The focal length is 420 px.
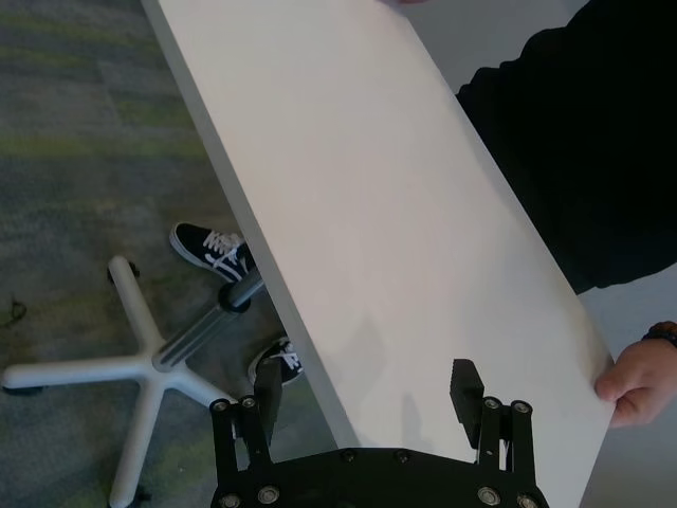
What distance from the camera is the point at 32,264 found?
86.2 cm

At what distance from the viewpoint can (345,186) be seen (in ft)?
0.929

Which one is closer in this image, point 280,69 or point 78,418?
point 280,69

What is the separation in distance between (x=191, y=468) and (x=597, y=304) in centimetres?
119.8

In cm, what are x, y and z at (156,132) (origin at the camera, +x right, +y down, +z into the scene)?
(-52.9, -35.8, 120.4)

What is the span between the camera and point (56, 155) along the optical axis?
3.259ft

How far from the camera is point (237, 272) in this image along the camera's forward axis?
3.509 feet

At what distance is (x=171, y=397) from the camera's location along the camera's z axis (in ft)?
2.987

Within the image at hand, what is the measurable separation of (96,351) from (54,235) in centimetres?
27.8

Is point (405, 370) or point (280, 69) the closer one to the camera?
point (405, 370)

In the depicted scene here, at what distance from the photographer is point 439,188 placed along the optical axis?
376 millimetres

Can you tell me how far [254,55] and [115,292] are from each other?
0.824 metres

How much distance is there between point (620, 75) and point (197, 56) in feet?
1.573

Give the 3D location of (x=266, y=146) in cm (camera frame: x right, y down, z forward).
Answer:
(-4.3, -6.6, 25.0)

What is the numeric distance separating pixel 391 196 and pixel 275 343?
84.2 cm

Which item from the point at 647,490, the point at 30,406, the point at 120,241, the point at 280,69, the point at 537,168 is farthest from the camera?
the point at 647,490

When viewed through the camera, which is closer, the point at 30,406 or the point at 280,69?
the point at 280,69

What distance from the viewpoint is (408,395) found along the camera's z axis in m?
0.231

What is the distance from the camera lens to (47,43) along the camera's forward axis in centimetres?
111.0

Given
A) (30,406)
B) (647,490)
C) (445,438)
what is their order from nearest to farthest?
(445,438) → (30,406) → (647,490)

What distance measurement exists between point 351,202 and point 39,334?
82.6 cm

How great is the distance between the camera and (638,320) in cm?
118.8

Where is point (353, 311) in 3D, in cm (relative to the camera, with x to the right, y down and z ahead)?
(0.9, 3.1, 23.4)
